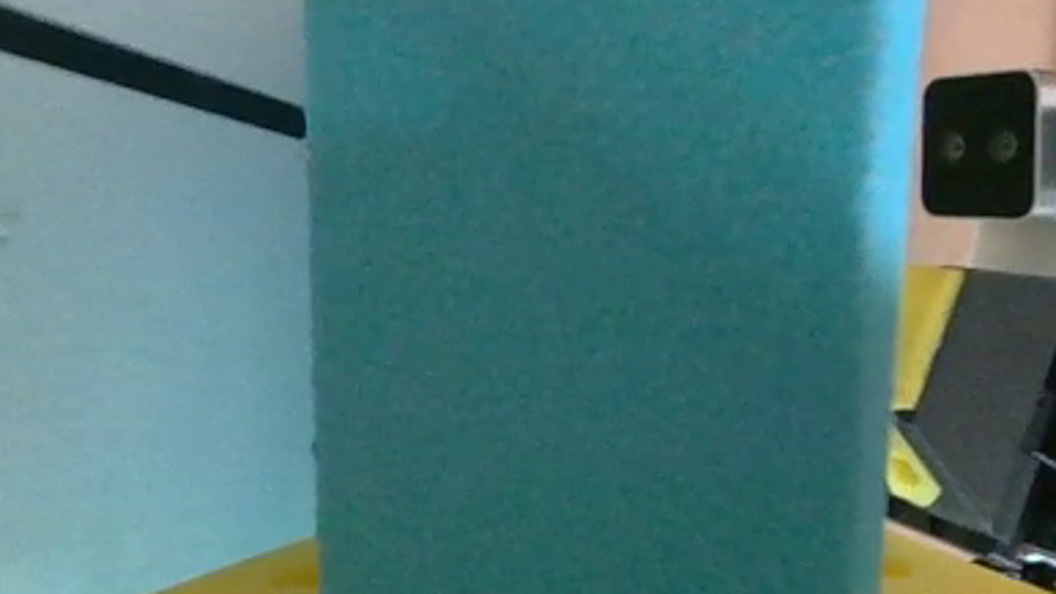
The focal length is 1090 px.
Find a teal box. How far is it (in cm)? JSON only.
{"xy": [608, 179], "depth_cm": 5.3}
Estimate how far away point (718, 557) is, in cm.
5.4
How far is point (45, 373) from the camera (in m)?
0.101
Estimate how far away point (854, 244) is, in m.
0.052
